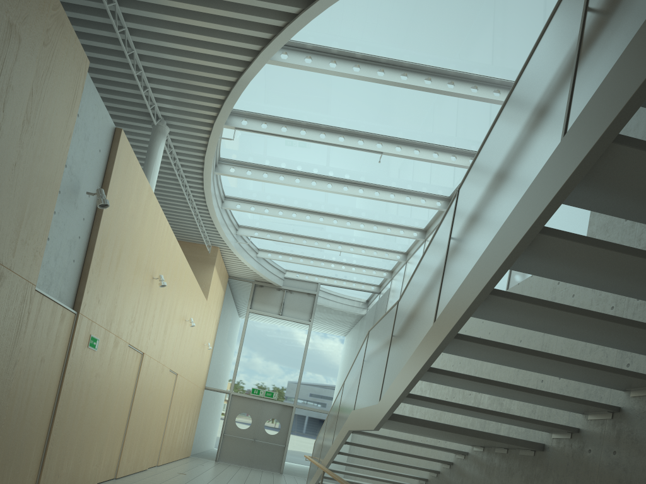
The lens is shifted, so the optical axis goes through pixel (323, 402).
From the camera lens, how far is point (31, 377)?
16.2ft

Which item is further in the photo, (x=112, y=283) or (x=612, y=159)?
(x=112, y=283)

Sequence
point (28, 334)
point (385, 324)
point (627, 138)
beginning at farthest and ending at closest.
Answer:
point (385, 324) → point (28, 334) → point (627, 138)

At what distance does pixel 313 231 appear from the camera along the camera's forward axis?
1293 centimetres

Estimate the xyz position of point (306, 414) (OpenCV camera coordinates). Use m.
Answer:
(-0.50, 0.37, 16.57)

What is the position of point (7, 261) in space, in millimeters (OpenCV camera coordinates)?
(-2406, -1078, 4091)

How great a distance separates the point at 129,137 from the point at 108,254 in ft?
10.9

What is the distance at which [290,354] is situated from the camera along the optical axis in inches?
654

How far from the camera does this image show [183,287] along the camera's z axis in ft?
34.4

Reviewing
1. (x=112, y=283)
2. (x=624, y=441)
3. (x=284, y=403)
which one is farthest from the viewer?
(x=284, y=403)

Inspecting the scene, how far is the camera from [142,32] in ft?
19.6

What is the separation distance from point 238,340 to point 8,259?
12418 millimetres

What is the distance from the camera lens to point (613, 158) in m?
2.03

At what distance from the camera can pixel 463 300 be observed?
3.03 m

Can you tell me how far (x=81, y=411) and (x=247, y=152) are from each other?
18.5 feet

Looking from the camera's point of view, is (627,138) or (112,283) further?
(112,283)

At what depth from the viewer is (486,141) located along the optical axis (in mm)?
3284

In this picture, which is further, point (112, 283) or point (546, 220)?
point (112, 283)

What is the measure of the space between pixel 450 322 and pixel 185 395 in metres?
10.7

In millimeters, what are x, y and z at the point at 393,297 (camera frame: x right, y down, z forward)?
(1906, -2809, 14394)

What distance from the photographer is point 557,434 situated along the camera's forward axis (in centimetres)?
472

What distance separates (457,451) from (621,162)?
16.3 feet

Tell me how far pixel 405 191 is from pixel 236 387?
837cm
